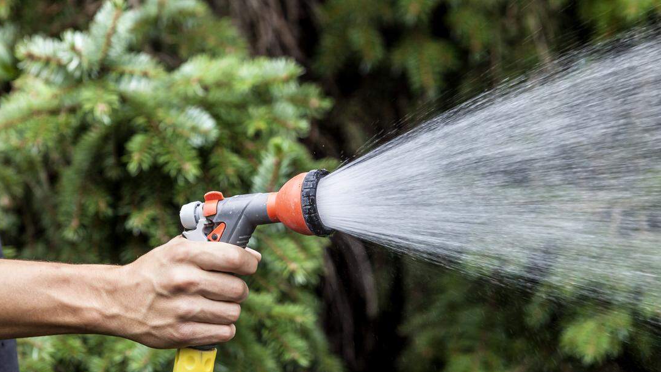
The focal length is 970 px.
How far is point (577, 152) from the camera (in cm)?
101.7
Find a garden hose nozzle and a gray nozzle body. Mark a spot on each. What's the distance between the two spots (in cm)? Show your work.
Garden hose nozzle: at (237, 233), depth ≈ 83.1 cm
Gray nozzle body: at (228, 216), depth ≈ 83.4 cm
Gap in the image plane ≈ 1.7 cm
Depth gap = 83.4 − 83.1 = 0.3 cm
Straight-line distance = √(gap in the image plane² + depth gap²) = √(1.7² + 0.3²) = 1.7 cm
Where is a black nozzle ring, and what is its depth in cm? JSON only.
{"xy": [312, 203], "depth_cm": 80.8}
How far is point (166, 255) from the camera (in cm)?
80.6
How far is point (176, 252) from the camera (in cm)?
80.3
